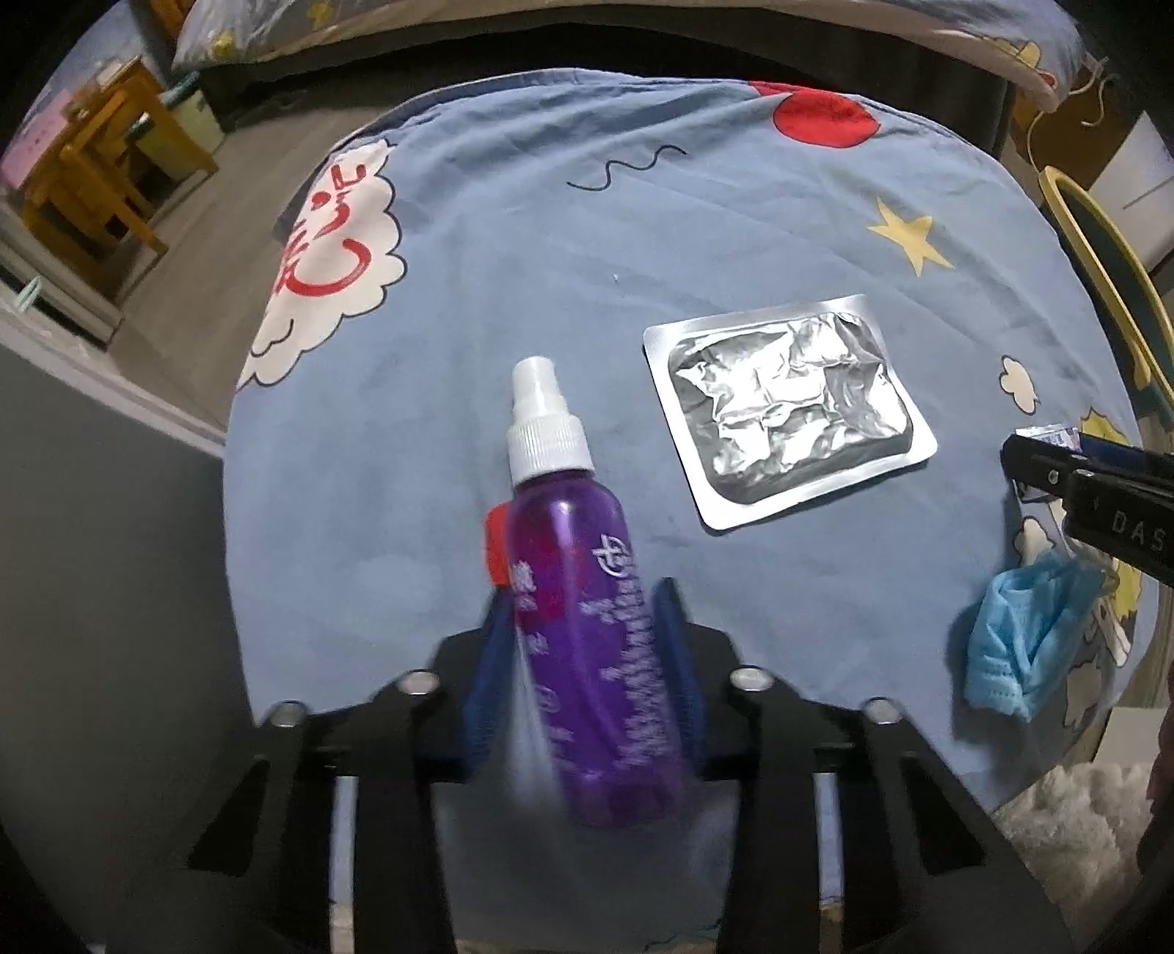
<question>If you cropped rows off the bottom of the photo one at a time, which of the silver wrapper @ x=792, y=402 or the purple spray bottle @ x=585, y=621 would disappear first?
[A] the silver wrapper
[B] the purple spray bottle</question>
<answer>[B] the purple spray bottle</answer>
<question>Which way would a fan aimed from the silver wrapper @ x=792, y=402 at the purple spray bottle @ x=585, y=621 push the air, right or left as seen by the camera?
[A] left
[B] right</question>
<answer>[A] left</answer>
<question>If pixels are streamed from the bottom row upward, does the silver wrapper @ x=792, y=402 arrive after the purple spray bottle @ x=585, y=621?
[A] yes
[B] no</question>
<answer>[A] yes</answer>
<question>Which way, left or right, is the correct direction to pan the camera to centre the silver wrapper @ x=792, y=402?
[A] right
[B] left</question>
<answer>[A] right</answer>
